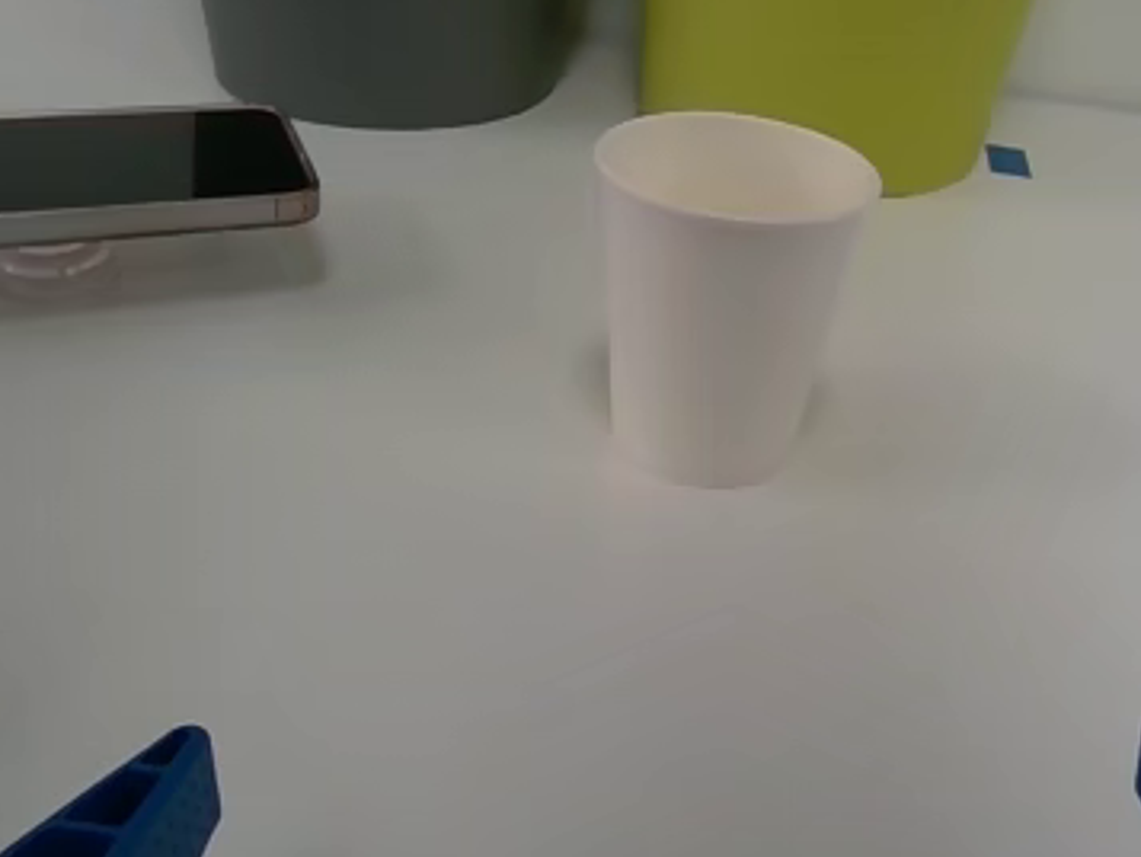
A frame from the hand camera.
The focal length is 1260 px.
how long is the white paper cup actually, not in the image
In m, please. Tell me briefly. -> It comes to about 0.099 m.
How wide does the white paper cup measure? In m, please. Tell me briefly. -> Just about 0.059 m.
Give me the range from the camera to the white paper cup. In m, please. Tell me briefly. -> The depth is 0.295 m.
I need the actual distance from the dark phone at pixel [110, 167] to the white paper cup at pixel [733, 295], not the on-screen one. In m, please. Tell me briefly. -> approx 0.209 m
